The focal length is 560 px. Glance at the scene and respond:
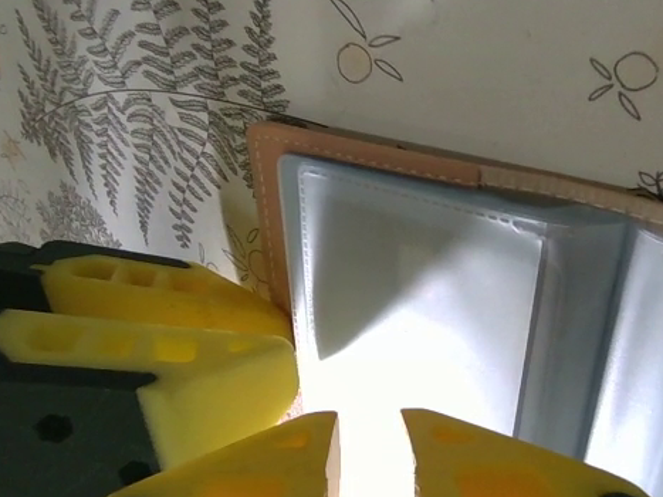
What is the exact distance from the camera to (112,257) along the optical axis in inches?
6.13

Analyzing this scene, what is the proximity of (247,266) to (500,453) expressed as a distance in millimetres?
101

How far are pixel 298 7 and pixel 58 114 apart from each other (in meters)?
0.126

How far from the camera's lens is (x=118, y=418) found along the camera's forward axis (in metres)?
0.105

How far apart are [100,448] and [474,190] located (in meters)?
0.084

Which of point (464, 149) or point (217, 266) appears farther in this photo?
point (217, 266)

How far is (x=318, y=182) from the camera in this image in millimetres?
116

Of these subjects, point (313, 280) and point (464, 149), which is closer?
point (464, 149)

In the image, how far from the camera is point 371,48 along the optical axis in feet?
0.345

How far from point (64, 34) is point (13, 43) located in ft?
0.130

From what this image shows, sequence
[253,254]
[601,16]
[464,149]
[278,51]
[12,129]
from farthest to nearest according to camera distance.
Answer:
[12,129] → [253,254] → [278,51] → [464,149] → [601,16]

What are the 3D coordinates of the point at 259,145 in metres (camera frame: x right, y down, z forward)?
(-0.018, -0.025, 0.136)

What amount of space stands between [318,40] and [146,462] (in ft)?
0.295

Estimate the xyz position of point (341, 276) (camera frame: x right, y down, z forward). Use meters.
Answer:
(0.002, 0.006, 0.122)

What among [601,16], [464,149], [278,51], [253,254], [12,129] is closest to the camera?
[601,16]

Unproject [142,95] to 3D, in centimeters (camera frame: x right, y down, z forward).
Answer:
(-5.5, -4.4, 16.2)

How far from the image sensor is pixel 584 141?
0.282ft

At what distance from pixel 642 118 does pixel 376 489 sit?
11.7cm

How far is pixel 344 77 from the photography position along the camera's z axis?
4.41 inches

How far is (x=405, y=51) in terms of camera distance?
0.101m

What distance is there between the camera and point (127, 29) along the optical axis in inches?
6.08

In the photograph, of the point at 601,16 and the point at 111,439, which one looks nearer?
the point at 601,16

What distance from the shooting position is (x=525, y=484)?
7.0 cm
